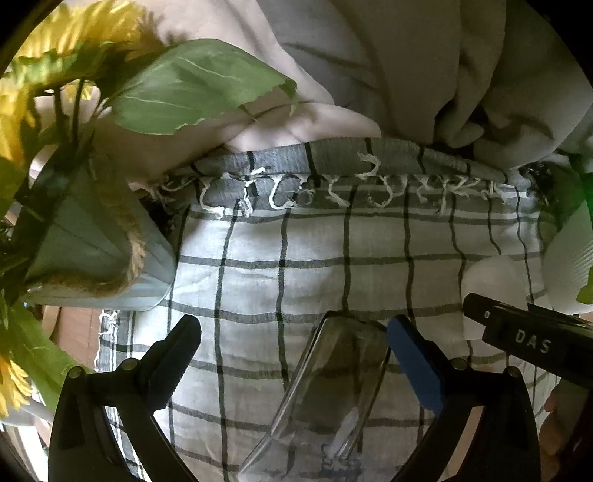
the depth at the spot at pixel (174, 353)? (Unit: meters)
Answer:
0.077 m
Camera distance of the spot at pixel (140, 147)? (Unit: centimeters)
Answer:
17.1 cm
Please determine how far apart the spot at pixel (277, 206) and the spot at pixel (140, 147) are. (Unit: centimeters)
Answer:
16.0 cm
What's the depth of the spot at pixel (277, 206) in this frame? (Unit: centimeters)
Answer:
23.6 cm
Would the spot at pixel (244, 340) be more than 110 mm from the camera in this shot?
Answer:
yes
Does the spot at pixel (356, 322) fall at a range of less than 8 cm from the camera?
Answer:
no
